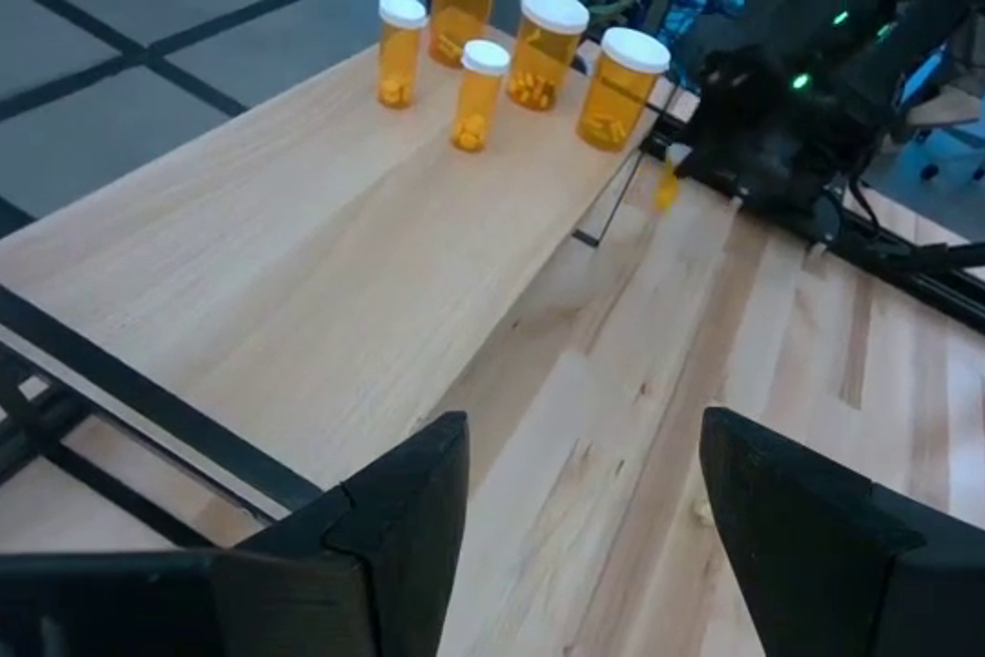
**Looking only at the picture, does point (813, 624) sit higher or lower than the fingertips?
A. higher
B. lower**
B

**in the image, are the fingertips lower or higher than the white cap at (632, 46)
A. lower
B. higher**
A

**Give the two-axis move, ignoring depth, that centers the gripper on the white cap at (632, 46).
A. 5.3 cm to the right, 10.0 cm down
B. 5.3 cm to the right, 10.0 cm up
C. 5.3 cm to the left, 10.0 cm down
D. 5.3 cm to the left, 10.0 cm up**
B

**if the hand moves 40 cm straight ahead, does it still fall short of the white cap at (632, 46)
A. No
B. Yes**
A

